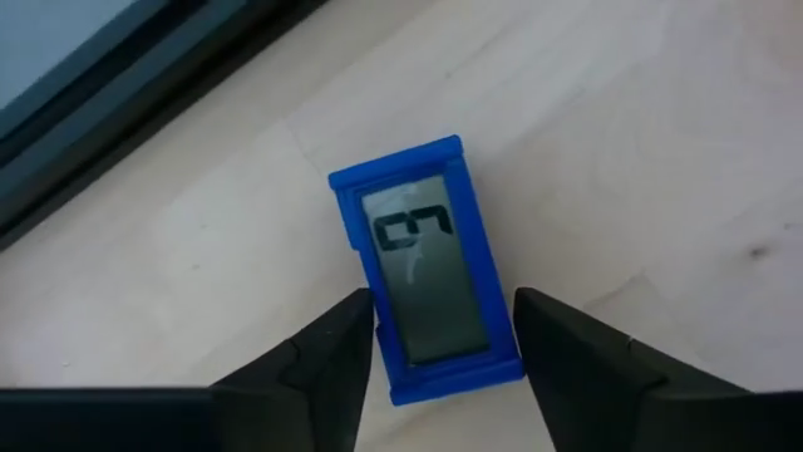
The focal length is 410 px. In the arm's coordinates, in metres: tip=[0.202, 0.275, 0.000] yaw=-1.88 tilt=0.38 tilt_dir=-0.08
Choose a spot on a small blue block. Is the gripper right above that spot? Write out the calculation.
Small blue block: at (427, 270)
Spot straight below the gripper: (442, 301)
Gap right in the picture ≈ -0.004 m
Gap up in the picture ≈ 0.009 m
Picture right, in the arm's axes = (cos(yaw), sin(yaw)) = (cos(-1.88), sin(-1.88)) = (-0.304, -0.953)
Picture up, in the arm's axes = (-sin(yaw), cos(yaw)) = (0.953, -0.304)
Move = gap right · picture right + gap up · picture up = -0.004 · (-0.304, -0.953) + 0.009 · (0.953, -0.304) = (0.010, 0.001) m
Target = tip + move = (0.202, 0.275) + (0.010, 0.001) = (0.212, 0.276) m
Distance to move = √(0.010² + 0.001²) = 0.010 m
Lined up (within 0.02 m)? 0.010 < 0.02, so yes
